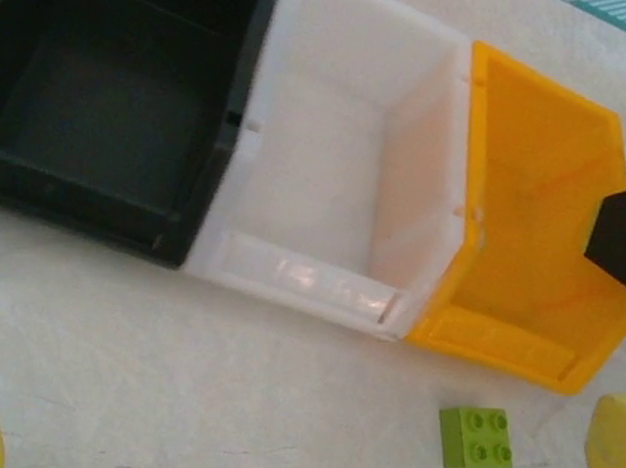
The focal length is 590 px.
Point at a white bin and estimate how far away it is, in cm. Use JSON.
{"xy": [334, 223], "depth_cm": 35.7}
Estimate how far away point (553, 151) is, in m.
0.400
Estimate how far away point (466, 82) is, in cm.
33.7
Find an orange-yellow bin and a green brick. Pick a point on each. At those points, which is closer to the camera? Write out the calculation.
Orange-yellow bin: at (521, 305), depth: about 38.2 cm
Green brick: at (473, 432), depth: about 31.9 cm
Depths: 31.9 < 38.2
Answer: green brick
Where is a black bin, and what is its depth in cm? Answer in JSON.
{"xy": [102, 56], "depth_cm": 33.2}
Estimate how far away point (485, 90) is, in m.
0.338
